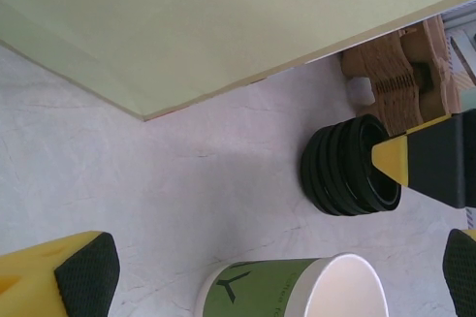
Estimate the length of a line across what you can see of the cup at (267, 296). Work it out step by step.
Actual size ≈ 12.7 cm
Edges: (198, 296), (384, 296)
Apparent size = 384 − 198 = 186 px
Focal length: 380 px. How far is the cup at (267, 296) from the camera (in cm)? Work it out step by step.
Distance from the camera = focal length × actual size / apparent size = 380 × 12.7 / 186 = 25.9 cm
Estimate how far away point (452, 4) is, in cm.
12.3
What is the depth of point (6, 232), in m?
0.196
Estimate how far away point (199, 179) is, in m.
0.289
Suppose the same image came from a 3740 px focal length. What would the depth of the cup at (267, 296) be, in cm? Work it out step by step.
Distance from the camera = focal length × actual size / apparent size = 3740 × 12.7 / 186 = 255.4 cm
